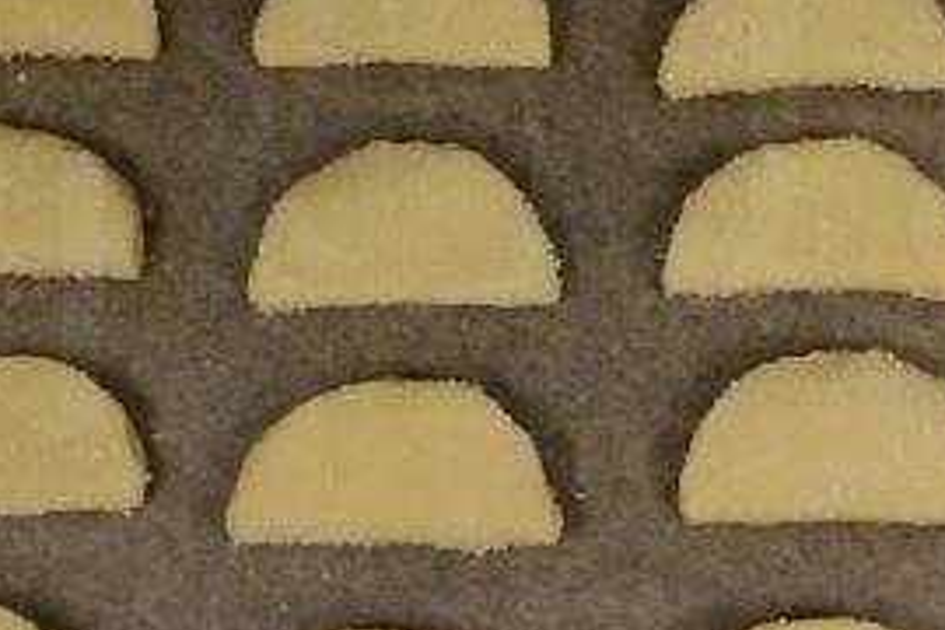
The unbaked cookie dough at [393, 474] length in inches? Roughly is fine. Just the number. 3
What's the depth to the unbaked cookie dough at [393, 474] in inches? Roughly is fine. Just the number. 31
